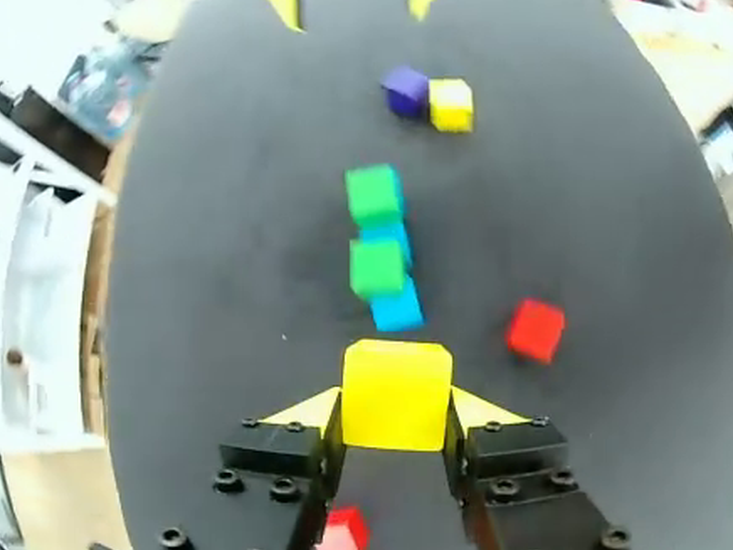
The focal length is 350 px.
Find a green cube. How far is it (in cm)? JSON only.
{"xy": [379, 266], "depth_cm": 21.2}
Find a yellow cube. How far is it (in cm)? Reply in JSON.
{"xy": [397, 380], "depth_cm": 9.7}
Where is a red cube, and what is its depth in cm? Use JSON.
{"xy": [535, 330], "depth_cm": 21.6}
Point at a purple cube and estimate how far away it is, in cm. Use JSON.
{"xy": [404, 86], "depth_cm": 28.6}
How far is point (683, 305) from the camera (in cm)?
22.8
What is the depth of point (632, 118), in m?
0.284
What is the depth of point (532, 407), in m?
0.227
